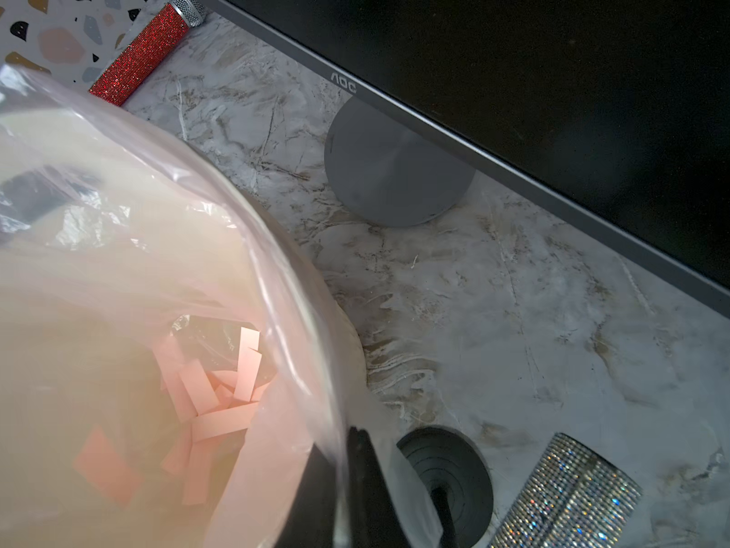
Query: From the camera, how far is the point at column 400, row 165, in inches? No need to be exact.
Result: 16 inches
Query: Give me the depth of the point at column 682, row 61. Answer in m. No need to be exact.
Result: 0.11 meters
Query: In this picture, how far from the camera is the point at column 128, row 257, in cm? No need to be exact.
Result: 17 centimeters
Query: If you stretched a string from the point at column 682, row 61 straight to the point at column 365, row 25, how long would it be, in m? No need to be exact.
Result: 0.14 meters
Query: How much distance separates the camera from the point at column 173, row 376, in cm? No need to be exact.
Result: 26 centimeters
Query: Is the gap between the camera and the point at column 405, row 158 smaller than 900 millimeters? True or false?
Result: true
